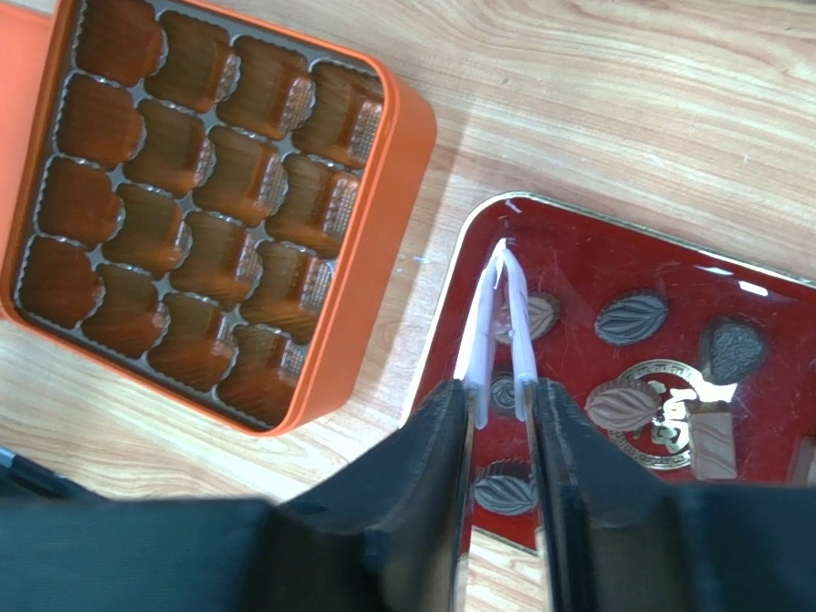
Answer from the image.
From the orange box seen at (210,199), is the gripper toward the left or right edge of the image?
right
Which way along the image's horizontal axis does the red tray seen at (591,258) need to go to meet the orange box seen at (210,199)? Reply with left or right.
left
